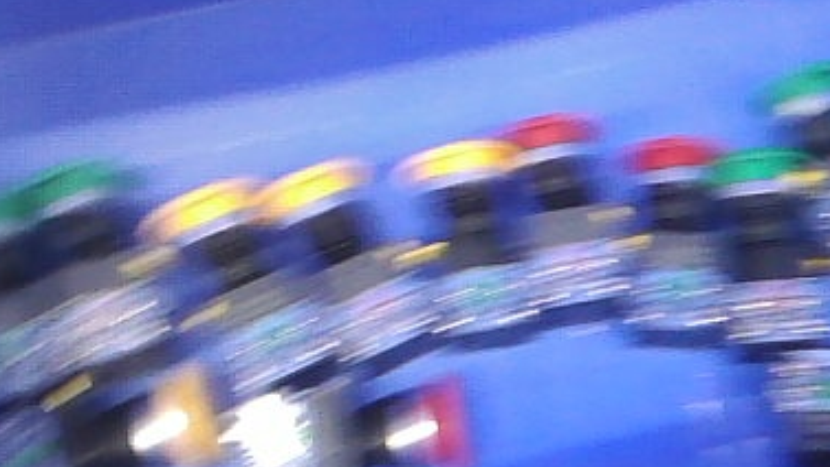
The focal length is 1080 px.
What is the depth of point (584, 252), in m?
0.396
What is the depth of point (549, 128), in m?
0.410
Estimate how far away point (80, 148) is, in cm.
42.8
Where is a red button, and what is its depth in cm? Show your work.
Location: (663, 155)
Opposite edges: (626, 159), (717, 147)
Size in pixels = sqrt((717 - 626)**2 + (159 - 147)**2) = 92 px
True size ~ 3.5 cm
Depth = focal length * true size / size in pixels = 1080 * 3.5 / 92 = 41.1 cm
